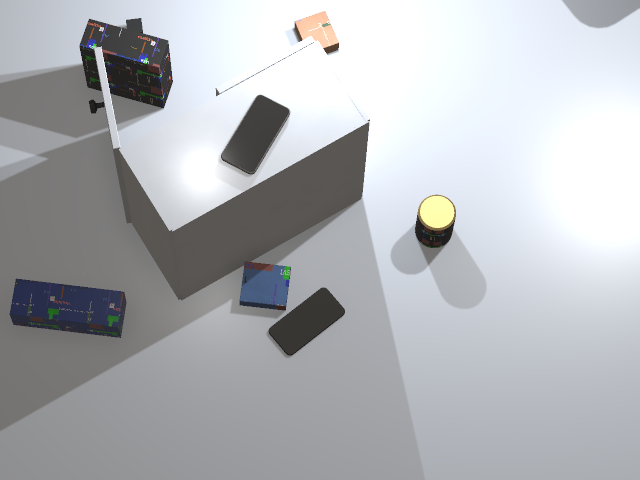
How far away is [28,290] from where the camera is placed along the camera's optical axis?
432.6cm

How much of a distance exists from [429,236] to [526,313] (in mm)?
243

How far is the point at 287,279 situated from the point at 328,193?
0.19 m

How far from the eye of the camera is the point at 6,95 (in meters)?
4.54

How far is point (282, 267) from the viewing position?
172.91 inches

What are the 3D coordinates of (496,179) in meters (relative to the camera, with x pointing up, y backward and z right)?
(0.120, -4.492, 0.351)

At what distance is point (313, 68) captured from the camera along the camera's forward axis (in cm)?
413.4

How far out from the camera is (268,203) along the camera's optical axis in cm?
418.2

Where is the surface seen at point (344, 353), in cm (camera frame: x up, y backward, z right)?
(-22.0, -436.5, 4.7)

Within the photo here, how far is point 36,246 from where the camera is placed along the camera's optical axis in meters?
4.43

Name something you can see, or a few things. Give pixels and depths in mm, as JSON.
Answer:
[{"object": "phone", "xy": [255, 134], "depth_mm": 4079}]

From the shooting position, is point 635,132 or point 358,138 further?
point 635,132

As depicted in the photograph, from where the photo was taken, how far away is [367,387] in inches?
171.00

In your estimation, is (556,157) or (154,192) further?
(556,157)

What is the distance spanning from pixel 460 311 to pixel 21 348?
2.801 feet

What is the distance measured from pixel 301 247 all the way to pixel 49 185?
1.691 feet

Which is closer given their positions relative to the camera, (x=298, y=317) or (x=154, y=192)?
(x=154, y=192)

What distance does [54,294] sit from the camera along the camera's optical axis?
14.186 ft
